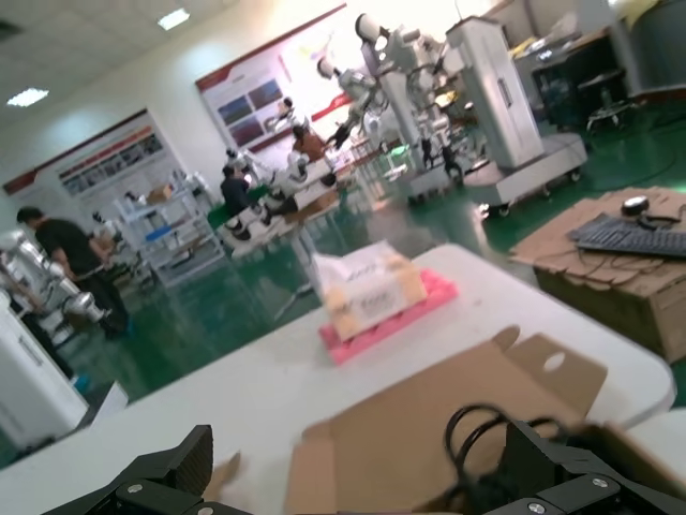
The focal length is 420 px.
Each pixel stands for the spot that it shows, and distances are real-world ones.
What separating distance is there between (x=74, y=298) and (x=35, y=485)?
92.71 inches

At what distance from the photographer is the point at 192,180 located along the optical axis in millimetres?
6753

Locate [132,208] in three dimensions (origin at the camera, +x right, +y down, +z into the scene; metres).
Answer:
(-3.390, -0.812, 6.664)

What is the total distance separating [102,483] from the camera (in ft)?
2.271

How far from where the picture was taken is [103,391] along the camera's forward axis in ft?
8.611

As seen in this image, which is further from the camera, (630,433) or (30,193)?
(30,193)

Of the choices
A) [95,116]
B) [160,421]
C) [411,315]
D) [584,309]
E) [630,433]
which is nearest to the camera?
[630,433]

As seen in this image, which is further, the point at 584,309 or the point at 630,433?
the point at 584,309

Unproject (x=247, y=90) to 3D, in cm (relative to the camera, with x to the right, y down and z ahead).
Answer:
(-156.0, -269.5, 667.5)

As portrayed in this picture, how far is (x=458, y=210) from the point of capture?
128.36 inches

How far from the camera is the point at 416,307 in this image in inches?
26.92

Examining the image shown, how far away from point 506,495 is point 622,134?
11.002 ft

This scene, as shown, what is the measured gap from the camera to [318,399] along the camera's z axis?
0.619 m

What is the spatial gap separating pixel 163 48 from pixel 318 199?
589.6 centimetres

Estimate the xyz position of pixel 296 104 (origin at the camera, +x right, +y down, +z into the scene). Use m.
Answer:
(-0.785, -2.508, 6.785)

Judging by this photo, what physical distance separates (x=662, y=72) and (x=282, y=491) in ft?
12.302

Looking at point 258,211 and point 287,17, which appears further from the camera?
point 287,17

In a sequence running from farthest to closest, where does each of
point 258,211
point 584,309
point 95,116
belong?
point 95,116 > point 258,211 > point 584,309

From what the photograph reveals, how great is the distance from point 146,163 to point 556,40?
5.913 meters

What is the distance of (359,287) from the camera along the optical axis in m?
0.669

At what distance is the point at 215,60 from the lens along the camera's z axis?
6.516 meters

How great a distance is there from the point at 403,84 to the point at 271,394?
3252 millimetres

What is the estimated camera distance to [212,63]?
6.518 metres
